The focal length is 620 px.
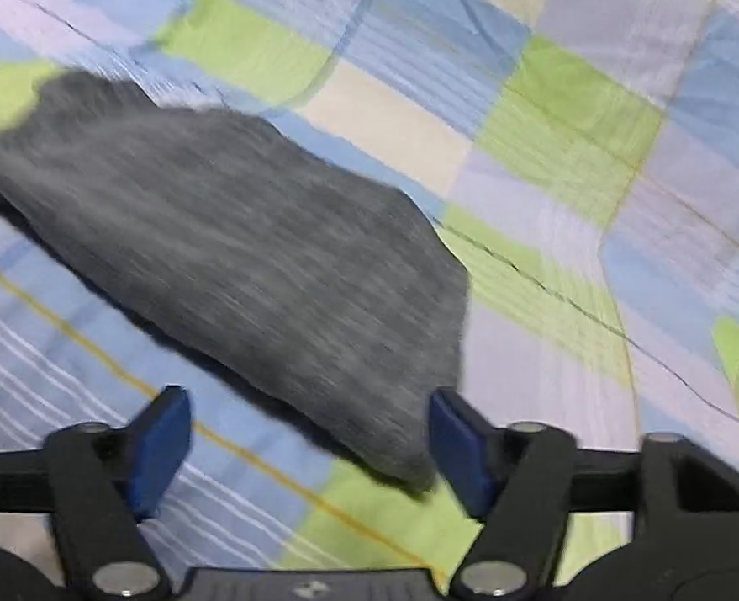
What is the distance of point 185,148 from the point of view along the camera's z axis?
1.130 feet

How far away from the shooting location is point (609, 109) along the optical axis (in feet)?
2.021

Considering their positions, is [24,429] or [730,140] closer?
[24,429]

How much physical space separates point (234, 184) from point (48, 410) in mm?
174

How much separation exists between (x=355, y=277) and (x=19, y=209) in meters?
0.169

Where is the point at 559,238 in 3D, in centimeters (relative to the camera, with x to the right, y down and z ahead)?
(19.0, -5.9, 59.1)

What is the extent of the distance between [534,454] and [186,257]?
204 millimetres

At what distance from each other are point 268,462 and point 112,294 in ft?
0.315

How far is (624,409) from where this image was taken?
387 millimetres

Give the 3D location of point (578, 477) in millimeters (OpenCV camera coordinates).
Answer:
(32, 27, 87)

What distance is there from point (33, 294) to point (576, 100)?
22.60 inches

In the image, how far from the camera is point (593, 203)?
0.652 m

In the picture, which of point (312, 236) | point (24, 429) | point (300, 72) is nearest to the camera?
point (24, 429)

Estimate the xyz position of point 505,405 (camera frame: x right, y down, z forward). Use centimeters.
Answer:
(7.6, 5.9, 33.5)

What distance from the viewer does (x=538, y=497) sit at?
7.8 centimetres

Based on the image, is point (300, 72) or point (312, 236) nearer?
point (312, 236)

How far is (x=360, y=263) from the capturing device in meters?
0.329

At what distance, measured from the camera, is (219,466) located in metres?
0.218

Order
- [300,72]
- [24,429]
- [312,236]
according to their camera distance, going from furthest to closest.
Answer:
[300,72] > [312,236] > [24,429]

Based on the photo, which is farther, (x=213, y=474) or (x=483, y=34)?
(x=483, y=34)

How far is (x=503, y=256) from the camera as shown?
1.610 feet

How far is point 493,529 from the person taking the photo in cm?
7.0

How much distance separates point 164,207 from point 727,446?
0.463m
